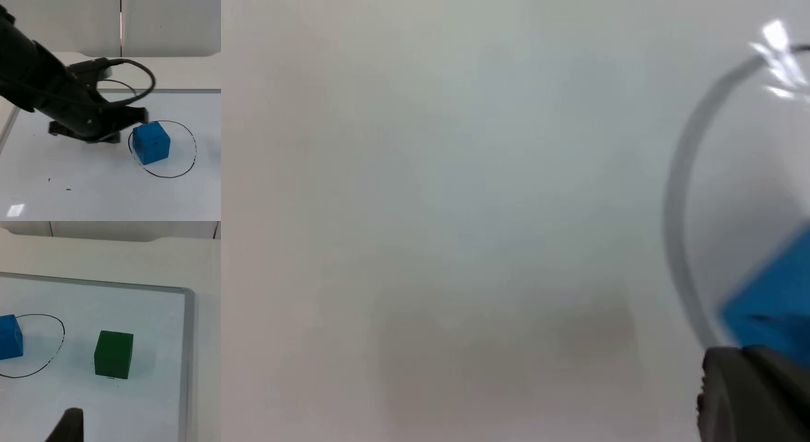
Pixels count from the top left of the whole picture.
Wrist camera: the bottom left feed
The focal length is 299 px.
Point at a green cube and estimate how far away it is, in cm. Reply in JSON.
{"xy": [114, 354], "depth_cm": 40.8}
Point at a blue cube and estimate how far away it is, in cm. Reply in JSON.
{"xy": [1, 337], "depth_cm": 44.3}
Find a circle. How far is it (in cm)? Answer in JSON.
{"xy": [60, 331], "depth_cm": 51.4}
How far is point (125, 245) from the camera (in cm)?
68.7
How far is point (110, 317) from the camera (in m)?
0.531
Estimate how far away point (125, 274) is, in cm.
61.4
